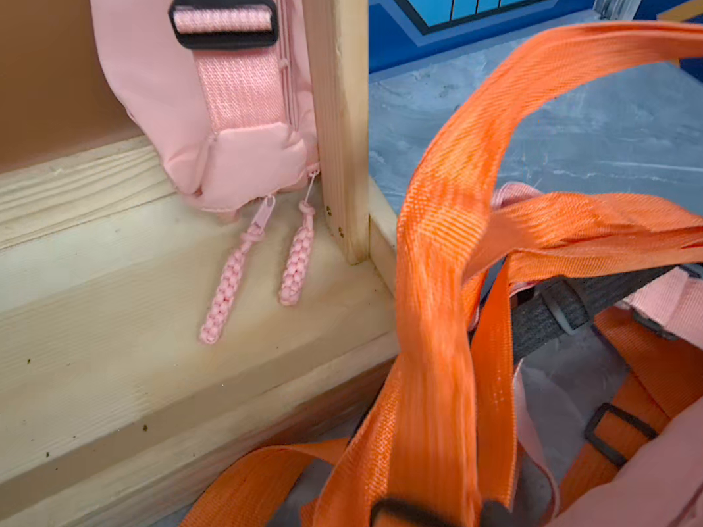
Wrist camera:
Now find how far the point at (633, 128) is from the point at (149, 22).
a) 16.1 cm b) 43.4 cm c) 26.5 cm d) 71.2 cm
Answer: b
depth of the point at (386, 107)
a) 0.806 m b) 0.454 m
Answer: b
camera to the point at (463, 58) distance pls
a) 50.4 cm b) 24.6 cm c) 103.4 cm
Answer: a
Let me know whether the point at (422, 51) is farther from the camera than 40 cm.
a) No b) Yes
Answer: b
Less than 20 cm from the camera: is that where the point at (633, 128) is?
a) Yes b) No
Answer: b
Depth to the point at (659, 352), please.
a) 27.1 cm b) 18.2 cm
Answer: a
